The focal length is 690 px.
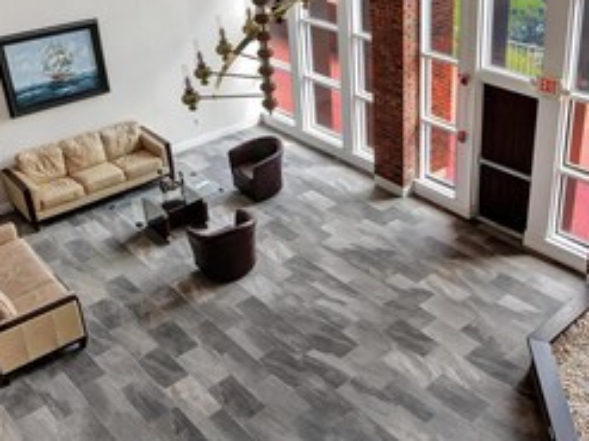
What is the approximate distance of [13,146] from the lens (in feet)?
29.0

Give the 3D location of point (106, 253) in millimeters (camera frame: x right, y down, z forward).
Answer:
(-2032, 330, 8150)

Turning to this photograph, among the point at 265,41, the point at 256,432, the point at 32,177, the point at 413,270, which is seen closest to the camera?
the point at 265,41

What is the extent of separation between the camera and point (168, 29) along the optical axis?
9336 mm

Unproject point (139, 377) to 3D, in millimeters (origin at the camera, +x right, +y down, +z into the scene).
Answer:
(-1277, 1324, 6363)

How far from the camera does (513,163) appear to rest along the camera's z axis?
7213 mm

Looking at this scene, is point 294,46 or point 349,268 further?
point 294,46

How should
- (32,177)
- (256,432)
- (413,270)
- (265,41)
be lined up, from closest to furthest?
1. (265,41)
2. (256,432)
3. (413,270)
4. (32,177)

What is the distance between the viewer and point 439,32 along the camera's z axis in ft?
25.0

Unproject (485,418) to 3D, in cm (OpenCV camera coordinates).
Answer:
(155, 156, 547)

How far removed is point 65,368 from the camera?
21.6 feet

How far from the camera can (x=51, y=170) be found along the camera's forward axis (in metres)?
8.93

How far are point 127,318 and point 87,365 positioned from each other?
65 cm

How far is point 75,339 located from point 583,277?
490 cm

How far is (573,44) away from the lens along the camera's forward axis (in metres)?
6.09

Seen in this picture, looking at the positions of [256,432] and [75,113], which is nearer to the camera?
[256,432]

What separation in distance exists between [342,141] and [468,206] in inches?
96.4

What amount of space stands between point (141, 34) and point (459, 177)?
4.55 m

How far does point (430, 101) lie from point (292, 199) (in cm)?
215

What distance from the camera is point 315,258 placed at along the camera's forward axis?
764cm

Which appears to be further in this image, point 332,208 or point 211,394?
point 332,208

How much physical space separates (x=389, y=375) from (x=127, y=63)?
18.2 feet

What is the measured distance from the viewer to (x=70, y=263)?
26.4 ft
